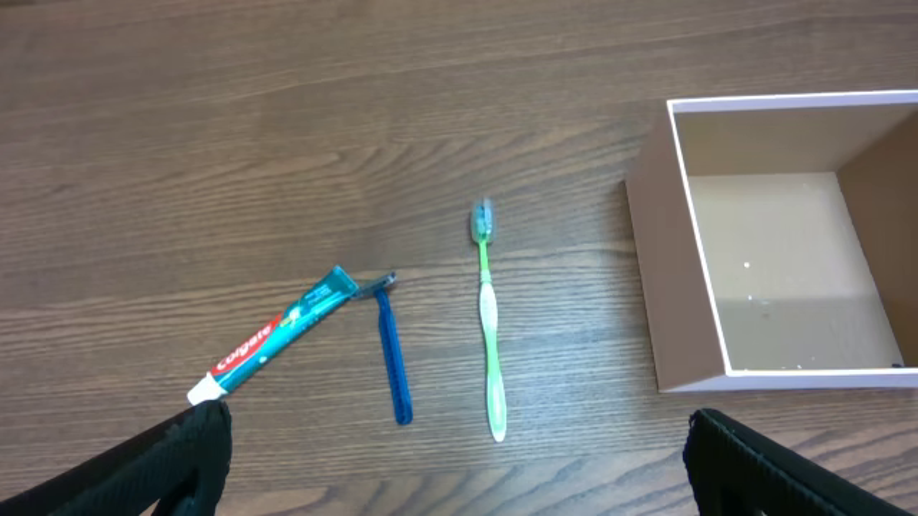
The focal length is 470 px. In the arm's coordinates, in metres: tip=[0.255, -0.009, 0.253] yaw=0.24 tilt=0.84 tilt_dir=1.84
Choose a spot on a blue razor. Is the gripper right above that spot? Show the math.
Blue razor: pixel (390, 357)
Going straight down, the gripper lands at: (468, 441)
Gap right in the picture ~ -0.060 m
Gap up in the picture ~ 0.059 m
Picture right, in the arm's axes = (cos(yaw), sin(yaw)) = (cos(0.24), sin(0.24)) = (0.971, 0.238)
Picture up, in the arm's axes = (-sin(yaw), cos(yaw)) = (-0.238, 0.971)
Move = gap right * picture right + gap up * picture up = -0.060 * (0.971, 0.238) + 0.059 * (-0.238, 0.971) = (-0.072, 0.043) m
New position = tip + move = (0.255, -0.009) + (-0.072, 0.043) = (0.183, 0.034) m
Distance to move = sqrt((-0.072)**2 + 0.043**2) = 0.084 m
Lined up (within 0.02 m)? 0.084 >= 0.02, so no
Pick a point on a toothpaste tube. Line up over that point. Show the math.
Toothpaste tube: pixel (273, 337)
Going straight down, the gripper lands at: (468, 441)
Gap right in the picture ~ -0.150 m
Gap up in the picture ~ 0.072 m
Picture right, in the arm's axes = (cos(yaw), sin(yaw)) = (cos(0.24), sin(0.24)) = (0.971, 0.238)
Picture up, in the arm's axes = (-sin(yaw), cos(yaw)) = (-0.238, 0.971)
Move = gap right * picture right + gap up * picture up = -0.150 * (0.971, 0.238) + 0.072 * (-0.238, 0.971) = (-0.163, 0.034) m
New position = tip + move = (0.255, -0.009) + (-0.163, 0.034) = (0.092, 0.025) m
Distance to move = sqrt((-0.163)**2 + 0.034**2) = 0.167 m
Lined up already (within 0.02 m)? 0.167 >= 0.02, so no
